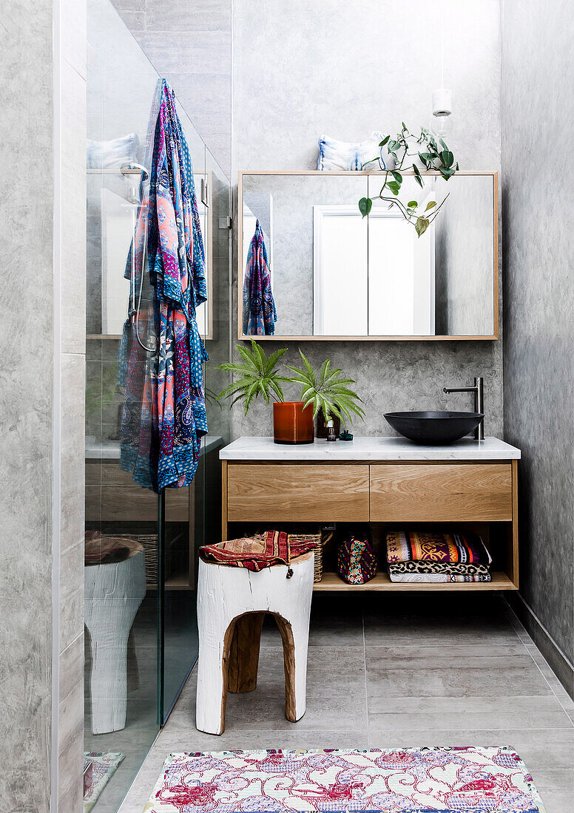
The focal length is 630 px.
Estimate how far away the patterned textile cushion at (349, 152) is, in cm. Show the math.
Opposite edges: (319, 151), (386, 150)
Real span ≈ 30.7 cm
Apparent span = √((386 - 319)² + (151 - 150)²) = 67 px
Depth = focal length × real span / apparent span = 630 × 30.7 / 67 = 288.7 cm
